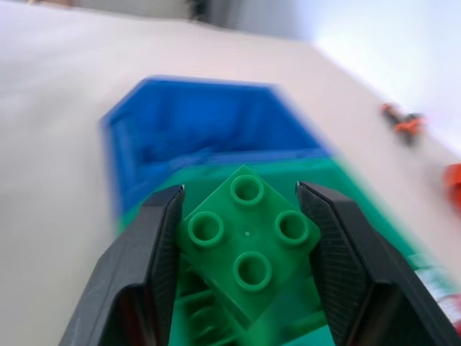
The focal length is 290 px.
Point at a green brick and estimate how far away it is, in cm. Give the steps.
Location: (245, 238)
Endpoints: (199, 205), (286, 281)
Span in the image = sqrt((286 - 199)^2 + (281 - 205)^2) = 116 px
Actual span: about 3.2 cm
Depth = focal length * actual span / span in the image = 290 * 3.2 / 116 = 8.0 cm
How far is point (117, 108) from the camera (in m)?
0.243
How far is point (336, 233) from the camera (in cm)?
6.8
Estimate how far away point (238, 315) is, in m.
0.073
